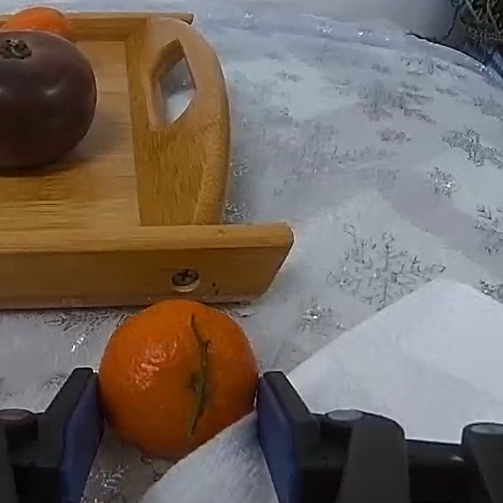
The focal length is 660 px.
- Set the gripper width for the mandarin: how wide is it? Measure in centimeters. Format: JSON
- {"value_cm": 3.5}
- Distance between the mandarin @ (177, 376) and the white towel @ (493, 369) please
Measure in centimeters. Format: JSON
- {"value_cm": 10.7}
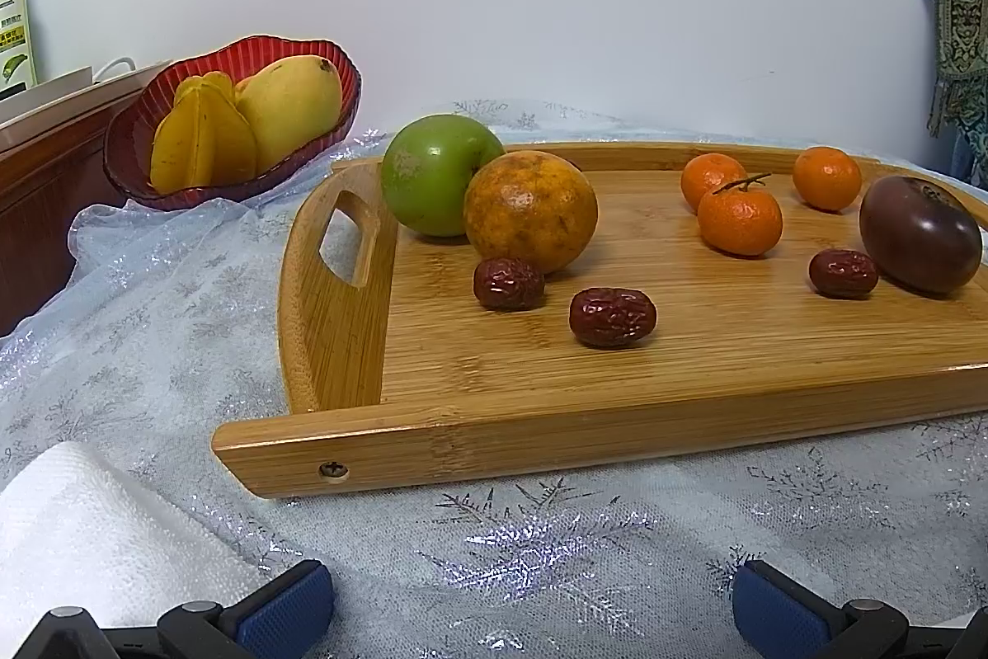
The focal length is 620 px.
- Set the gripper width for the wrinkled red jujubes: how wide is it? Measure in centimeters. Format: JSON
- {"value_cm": 2.0}
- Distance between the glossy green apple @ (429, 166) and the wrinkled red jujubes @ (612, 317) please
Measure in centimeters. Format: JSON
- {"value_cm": 11.3}
